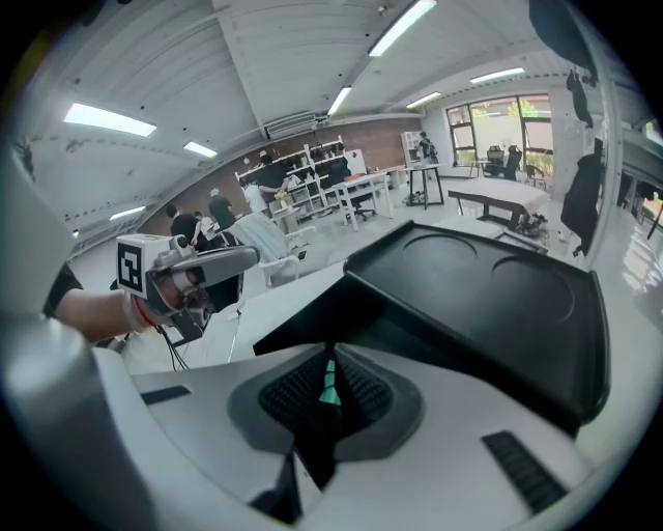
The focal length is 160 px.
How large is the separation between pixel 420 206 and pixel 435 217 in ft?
2.201

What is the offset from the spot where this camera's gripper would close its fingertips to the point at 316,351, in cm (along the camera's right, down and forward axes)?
(-0.5, 0.2, -1.1)

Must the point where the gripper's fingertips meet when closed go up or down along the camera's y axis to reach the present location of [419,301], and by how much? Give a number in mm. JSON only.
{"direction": "up", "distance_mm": 25}

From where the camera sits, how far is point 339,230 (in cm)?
288.8

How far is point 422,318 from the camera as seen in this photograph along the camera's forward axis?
10.8cm

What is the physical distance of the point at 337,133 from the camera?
3.690m

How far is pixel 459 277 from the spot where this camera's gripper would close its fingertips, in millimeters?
130

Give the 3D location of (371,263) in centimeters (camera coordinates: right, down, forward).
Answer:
(4.3, -0.4, 17.9)

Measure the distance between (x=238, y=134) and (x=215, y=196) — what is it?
1.778 meters

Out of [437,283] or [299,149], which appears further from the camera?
[299,149]

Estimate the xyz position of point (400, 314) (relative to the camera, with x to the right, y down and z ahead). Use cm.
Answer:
(5.9, 4.2, 13.1)

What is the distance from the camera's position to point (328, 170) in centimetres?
399.2

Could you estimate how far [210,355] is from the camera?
4.158 ft

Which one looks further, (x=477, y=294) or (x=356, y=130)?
(x=356, y=130)

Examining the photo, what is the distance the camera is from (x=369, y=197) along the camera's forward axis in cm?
286.4

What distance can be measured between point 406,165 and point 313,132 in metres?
3.125

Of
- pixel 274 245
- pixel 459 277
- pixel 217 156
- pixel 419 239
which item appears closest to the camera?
pixel 459 277

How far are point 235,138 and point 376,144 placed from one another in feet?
13.038

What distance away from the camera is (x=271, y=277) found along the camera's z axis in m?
1.175

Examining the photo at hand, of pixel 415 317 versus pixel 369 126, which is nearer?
pixel 415 317

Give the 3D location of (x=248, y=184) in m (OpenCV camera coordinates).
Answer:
(-2.323, -2.239, 3.564)

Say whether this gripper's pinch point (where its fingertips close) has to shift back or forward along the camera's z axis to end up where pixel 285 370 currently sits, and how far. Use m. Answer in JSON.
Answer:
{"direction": "back", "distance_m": 0.034}

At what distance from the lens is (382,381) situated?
0.214 ft

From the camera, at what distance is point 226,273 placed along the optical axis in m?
0.173

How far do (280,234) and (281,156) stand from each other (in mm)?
3771

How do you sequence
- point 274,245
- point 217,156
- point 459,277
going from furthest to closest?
point 217,156 → point 274,245 → point 459,277

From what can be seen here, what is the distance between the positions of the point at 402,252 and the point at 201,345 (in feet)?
7.523
